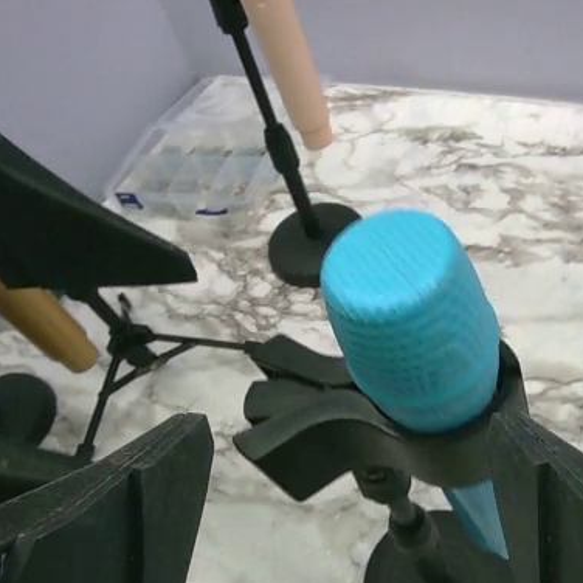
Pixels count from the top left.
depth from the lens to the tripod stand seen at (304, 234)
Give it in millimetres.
The tripod stand seen at (304, 234) is at a depth of 638 millimetres.
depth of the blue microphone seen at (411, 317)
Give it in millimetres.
The blue microphone seen at (411, 317) is at a depth of 144 millimetres.
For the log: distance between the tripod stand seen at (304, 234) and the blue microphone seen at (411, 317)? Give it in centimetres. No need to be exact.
In the real scene, the tripod stand seen at (304, 234) and the blue microphone seen at (411, 317) are separated by 51 centimetres, point to point.
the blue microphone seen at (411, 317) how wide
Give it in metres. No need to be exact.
The true width of the blue microphone seen at (411, 317) is 0.04 metres.
